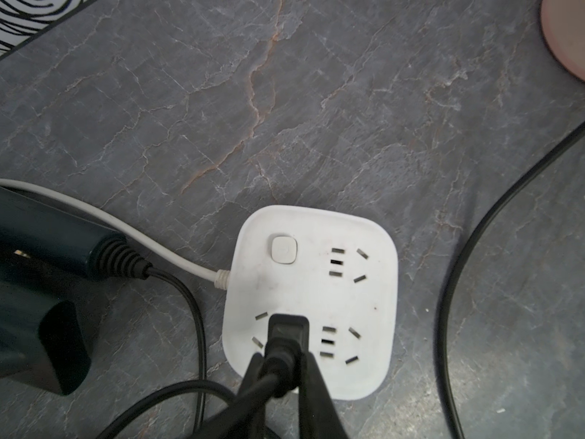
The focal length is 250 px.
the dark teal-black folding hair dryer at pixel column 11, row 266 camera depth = 14.2 cm
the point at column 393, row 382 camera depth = 16.4 cm
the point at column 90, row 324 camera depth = 16.7 cm
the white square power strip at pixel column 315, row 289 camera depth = 14.2 cm
